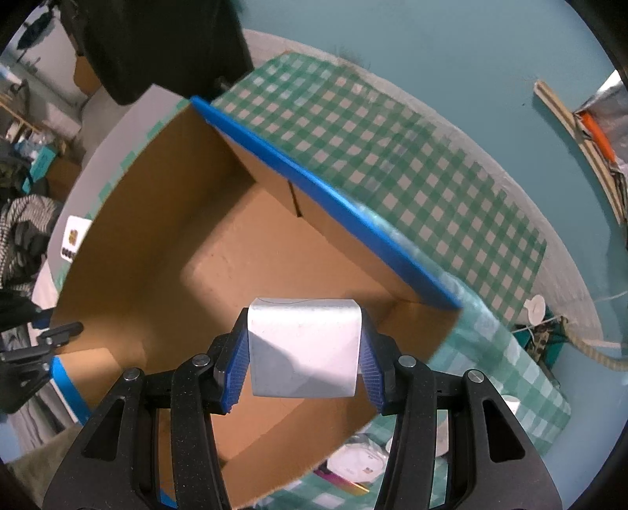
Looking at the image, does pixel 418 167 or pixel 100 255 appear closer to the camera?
pixel 100 255

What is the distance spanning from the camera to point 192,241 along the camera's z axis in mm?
237

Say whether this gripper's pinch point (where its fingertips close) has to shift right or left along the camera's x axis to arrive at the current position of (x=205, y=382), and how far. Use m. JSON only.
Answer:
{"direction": "left", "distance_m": 0.034}

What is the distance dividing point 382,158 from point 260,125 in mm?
364

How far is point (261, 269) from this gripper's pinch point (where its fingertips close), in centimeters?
10.9

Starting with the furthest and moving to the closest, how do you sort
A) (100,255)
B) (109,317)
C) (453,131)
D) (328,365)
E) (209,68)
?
(209,68), (453,131), (109,317), (100,255), (328,365)

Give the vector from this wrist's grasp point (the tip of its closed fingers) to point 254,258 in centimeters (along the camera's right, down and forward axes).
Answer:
(-4.9, -3.2, 10.1)

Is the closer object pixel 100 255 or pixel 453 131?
pixel 100 255

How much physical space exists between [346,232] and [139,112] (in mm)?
394

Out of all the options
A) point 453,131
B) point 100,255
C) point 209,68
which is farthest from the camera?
point 209,68

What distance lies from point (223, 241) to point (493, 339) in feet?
1.037

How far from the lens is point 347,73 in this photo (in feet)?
2.026

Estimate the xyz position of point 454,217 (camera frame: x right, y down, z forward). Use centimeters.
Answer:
(40.3, -9.7, 55.2)

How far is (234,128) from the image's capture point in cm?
13.4

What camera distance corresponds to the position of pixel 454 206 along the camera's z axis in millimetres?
555

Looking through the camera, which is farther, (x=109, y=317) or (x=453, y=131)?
(x=453, y=131)

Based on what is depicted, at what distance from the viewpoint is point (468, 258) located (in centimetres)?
53.7

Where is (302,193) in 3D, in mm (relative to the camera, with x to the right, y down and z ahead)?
(-1, -40, 156)

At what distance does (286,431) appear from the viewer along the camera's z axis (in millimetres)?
171

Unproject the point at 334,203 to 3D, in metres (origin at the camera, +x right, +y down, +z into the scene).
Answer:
(0.016, -0.027, 0.125)

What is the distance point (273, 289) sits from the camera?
22.4 centimetres

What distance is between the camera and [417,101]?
21.79 inches

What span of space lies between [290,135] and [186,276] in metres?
0.536

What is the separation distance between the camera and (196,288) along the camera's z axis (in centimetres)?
23.0

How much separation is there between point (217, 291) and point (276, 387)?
0.477ft

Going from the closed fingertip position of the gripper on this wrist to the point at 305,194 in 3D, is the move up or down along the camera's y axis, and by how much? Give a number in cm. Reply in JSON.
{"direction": "up", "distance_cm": 7.5}

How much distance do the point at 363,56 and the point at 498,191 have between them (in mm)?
573
